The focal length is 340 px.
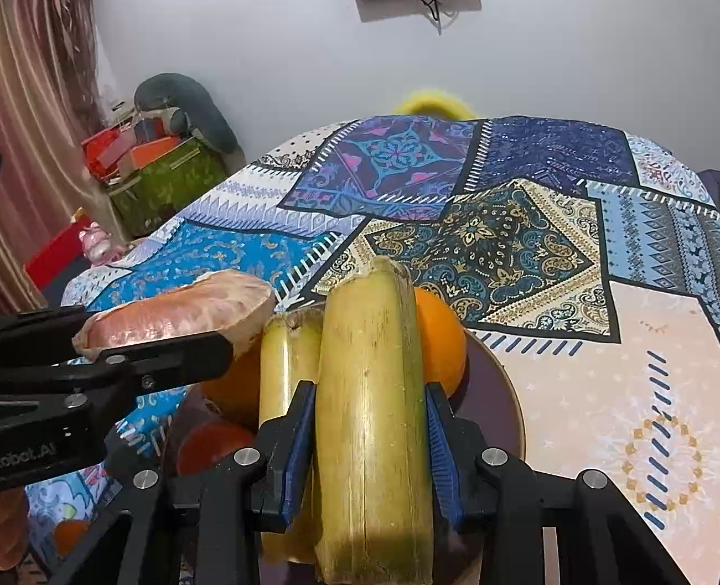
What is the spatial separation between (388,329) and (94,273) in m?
0.436

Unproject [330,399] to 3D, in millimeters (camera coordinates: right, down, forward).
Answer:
(-10, 34, 105)

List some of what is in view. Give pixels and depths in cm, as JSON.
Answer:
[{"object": "patchwork cloth", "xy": [624, 385], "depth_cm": 14.5}, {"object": "dark brown plate", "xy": [503, 402], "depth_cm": 14.6}]

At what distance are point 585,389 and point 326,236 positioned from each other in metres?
0.257

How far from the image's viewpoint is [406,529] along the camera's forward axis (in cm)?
7.5

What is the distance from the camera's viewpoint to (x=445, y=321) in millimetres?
148

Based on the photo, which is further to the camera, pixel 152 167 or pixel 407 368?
pixel 152 167

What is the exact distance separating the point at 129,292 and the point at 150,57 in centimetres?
170.3

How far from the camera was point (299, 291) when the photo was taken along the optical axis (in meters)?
0.279

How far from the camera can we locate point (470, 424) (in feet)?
0.293

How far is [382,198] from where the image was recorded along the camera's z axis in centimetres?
38.3

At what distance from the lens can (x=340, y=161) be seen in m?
0.423

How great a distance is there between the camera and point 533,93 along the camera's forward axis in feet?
2.934

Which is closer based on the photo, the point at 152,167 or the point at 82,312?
the point at 82,312

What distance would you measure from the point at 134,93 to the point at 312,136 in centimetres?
170.7

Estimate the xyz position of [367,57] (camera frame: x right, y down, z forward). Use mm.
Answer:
(24, -836, 1011)

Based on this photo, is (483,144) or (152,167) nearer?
(483,144)

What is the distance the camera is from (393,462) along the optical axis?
89mm
